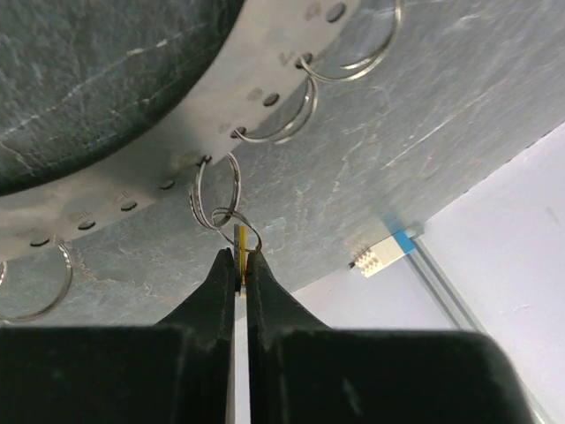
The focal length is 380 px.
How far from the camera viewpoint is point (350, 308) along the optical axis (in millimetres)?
615

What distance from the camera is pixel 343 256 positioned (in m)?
0.473

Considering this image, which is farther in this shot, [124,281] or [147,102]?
[124,281]

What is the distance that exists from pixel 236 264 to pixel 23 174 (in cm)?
6.9

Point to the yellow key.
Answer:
[242,240]

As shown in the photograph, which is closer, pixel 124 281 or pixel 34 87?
pixel 34 87

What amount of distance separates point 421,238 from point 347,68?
620 mm

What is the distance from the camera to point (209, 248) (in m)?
0.178

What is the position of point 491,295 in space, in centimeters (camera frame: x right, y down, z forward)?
(31.6, 12.7, 60.9)

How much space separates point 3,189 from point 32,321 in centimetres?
9.1

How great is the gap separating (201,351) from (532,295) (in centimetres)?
63.2

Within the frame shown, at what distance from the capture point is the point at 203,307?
3.44 inches

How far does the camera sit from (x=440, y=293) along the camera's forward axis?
2.170ft

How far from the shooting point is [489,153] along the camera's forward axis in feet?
1.199

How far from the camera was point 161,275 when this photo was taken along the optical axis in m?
0.173

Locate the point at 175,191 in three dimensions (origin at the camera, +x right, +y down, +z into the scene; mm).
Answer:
(-32, -6, 112)

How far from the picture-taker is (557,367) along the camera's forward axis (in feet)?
1.841

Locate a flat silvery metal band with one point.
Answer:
(139, 190)
